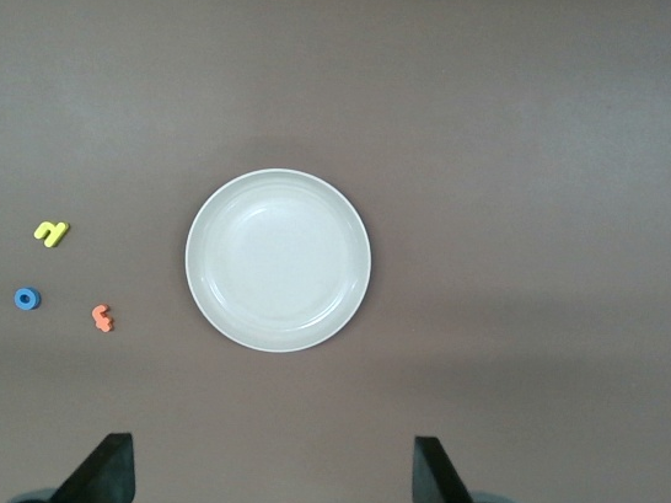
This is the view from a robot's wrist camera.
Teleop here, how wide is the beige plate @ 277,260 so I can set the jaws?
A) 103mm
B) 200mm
B
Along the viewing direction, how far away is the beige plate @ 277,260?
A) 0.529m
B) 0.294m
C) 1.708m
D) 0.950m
A
